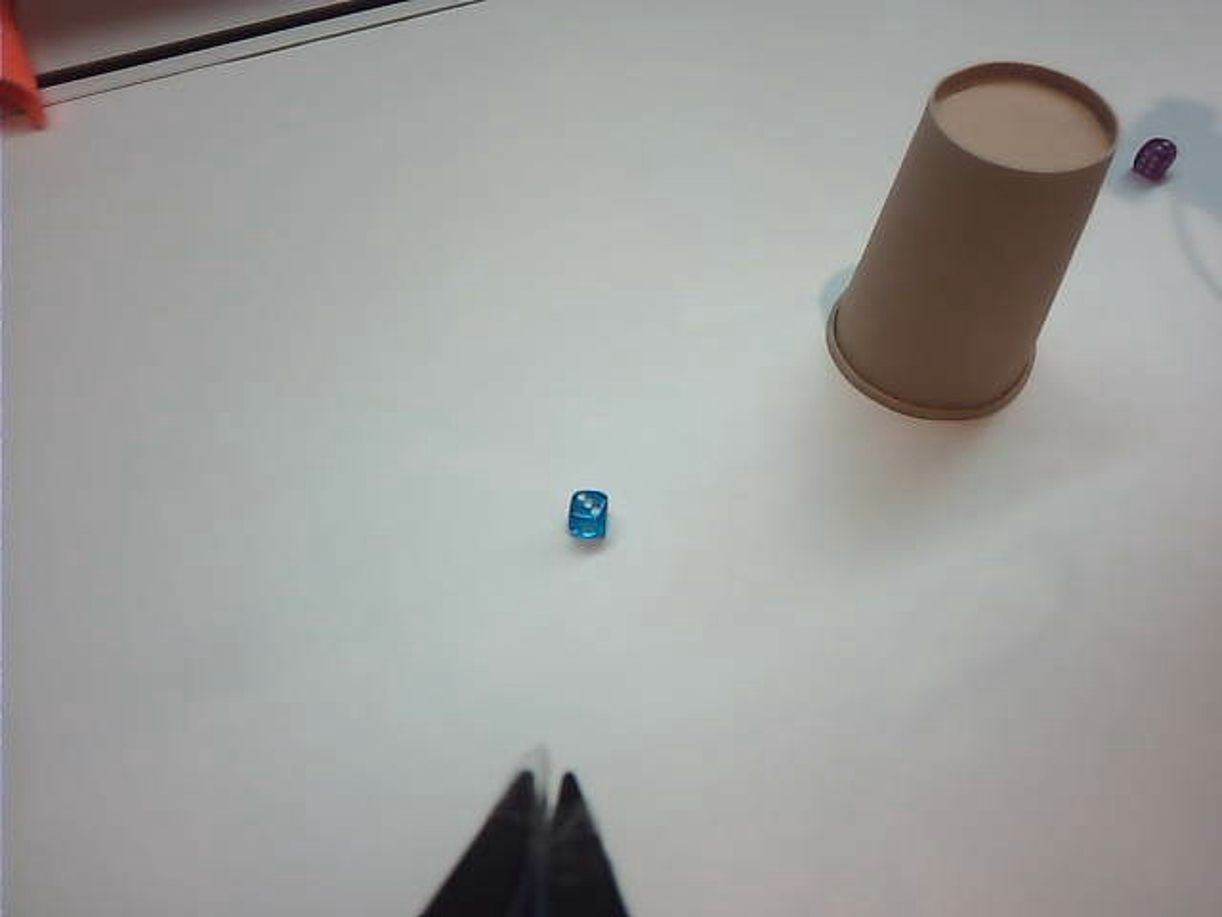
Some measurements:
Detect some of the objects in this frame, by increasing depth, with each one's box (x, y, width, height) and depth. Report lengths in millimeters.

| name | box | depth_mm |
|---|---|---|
| brown paper cup | [827, 63, 290, 355] | 252 |
| blue die | [569, 491, 40, 48] | 263 |
| purple die | [1132, 138, 46, 43] | 369 |
| orange plastic object | [0, 0, 46, 128] | 381 |

